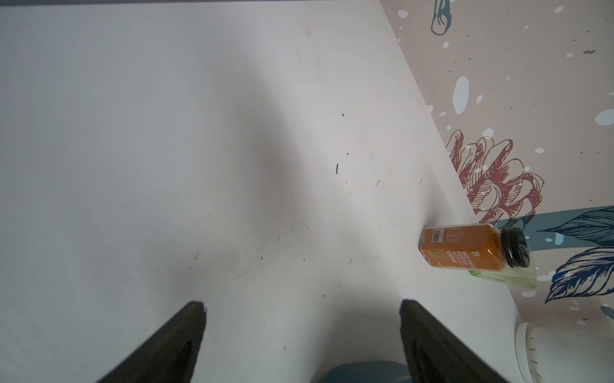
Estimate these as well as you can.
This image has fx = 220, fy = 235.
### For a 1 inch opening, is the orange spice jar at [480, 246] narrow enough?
no

